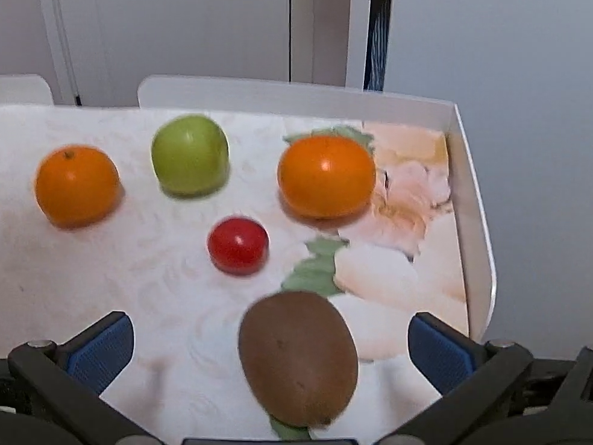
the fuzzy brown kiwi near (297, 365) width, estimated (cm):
4.9
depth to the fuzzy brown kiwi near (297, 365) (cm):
17.4
